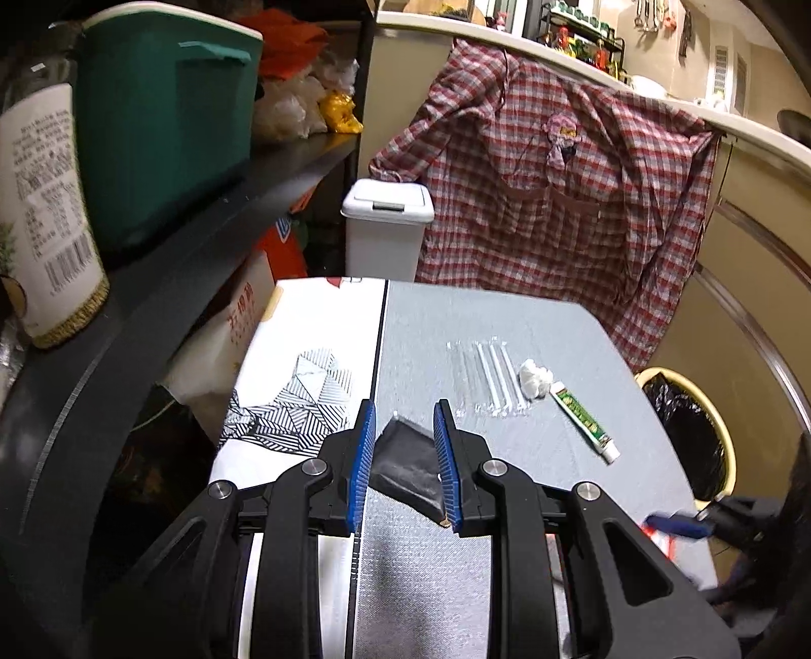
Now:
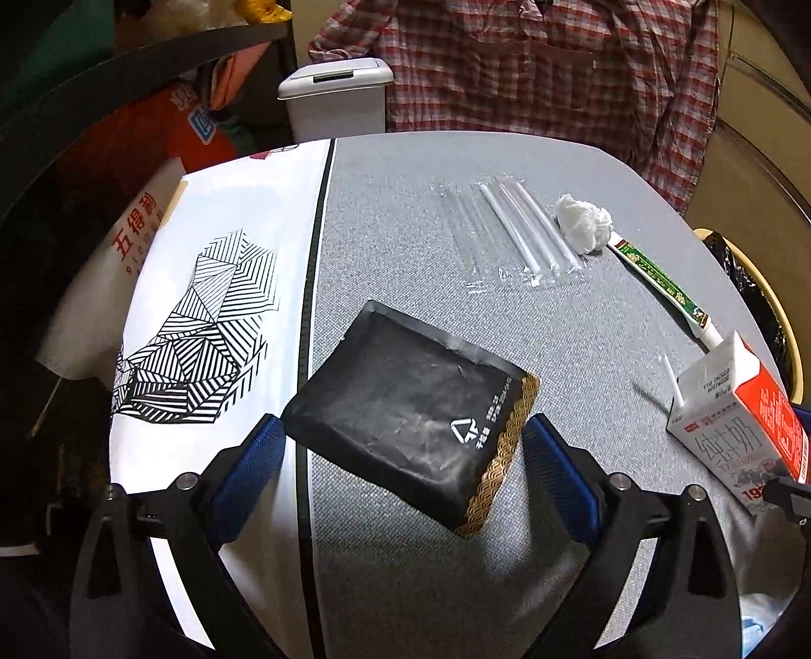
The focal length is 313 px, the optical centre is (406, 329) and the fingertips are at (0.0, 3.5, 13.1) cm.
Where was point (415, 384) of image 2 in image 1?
[419, 456]
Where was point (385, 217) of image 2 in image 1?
[417, 361]
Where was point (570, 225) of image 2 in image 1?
[524, 381]
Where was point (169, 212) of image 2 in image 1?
[270, 310]
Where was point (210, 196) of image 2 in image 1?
[301, 308]
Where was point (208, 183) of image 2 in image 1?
[298, 295]
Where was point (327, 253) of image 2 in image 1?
[382, 378]
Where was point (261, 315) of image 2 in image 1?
[345, 406]
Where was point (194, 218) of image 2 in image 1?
[290, 323]
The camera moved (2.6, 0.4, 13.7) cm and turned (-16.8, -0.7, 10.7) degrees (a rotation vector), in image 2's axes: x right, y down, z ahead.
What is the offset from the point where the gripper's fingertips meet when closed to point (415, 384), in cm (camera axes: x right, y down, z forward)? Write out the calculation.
Match in image 1: (419, 456)
Lens distortion: too large to triangulate
Depth by eye: about 12.4 cm
Right of the camera = (x - centre x) * depth / focal length = (415 - 406) * 12.4 / 313 = 0.4 cm
Down from the camera = (y - centre y) * depth / focal length = (384 - 329) * 12.4 / 313 = 2.2 cm
From the fingertips = (right, down, depth) - fingertips = (0.4, 2.2, 12.4) - (0.0, 3.5, 13.1) = (0.4, -1.3, -0.7) cm
Would the fingertips close on that exact spot? maybe
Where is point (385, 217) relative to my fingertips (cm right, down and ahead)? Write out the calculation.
Match in image 1: (417, 361)
Lens distortion: too large to triangulate
Depth by eye: about 18.3 cm
Right of the camera: about -1.3 cm
Down from the camera: about -6.9 cm
From the fingertips = (right, down, depth) - fingertips = (-1.3, -6.9, 18.3) - (0.0, 3.5, 13.1) = (-1.3, -10.4, 5.2) cm
Would the fingertips close on that exact spot? no
